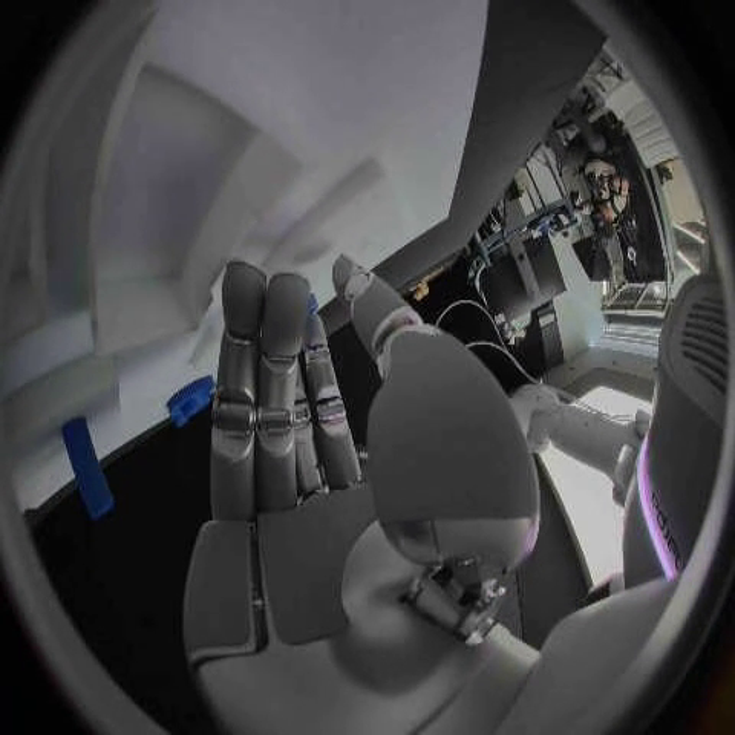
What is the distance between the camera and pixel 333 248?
129 millimetres

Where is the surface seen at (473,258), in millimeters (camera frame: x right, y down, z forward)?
(726, -561, 1151)

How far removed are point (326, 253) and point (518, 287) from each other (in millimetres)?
1287

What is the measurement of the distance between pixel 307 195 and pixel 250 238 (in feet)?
0.089

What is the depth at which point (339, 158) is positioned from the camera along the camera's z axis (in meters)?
0.061

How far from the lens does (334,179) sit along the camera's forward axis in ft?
0.233

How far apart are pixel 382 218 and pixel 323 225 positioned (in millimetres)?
49

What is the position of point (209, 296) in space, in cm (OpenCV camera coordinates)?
(-7.8, -2.8, 8.5)

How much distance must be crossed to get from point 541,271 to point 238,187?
141.1 centimetres

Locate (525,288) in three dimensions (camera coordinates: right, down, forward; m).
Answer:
(0.947, -0.358, 0.935)

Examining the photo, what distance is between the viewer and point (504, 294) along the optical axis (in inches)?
40.18

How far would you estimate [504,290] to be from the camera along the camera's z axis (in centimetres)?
101.3

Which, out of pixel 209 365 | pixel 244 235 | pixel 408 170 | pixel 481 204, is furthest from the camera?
pixel 481 204

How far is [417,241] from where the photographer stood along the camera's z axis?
9.45 inches

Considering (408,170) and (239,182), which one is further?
(408,170)

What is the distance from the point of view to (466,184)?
0.141 m

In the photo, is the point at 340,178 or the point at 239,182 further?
the point at 340,178

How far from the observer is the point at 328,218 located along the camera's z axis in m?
0.094

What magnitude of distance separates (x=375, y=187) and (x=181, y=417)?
27.2 centimetres

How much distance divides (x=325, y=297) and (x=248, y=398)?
179 millimetres

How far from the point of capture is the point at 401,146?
0.226 ft

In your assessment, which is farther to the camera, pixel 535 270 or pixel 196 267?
pixel 535 270

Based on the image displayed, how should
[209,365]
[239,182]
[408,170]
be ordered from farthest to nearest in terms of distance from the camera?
1. [209,365]
2. [408,170]
3. [239,182]
